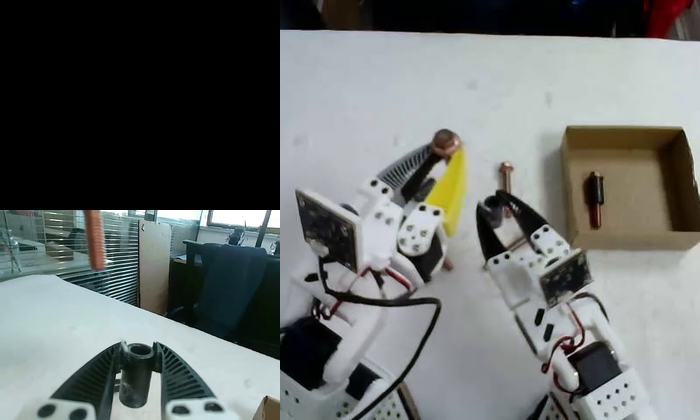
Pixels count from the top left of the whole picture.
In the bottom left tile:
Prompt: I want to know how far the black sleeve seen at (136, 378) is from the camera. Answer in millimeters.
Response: Approximately 121 mm

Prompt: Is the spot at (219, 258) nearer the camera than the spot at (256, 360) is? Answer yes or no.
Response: No

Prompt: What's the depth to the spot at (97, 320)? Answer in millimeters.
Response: Approximately 464 mm

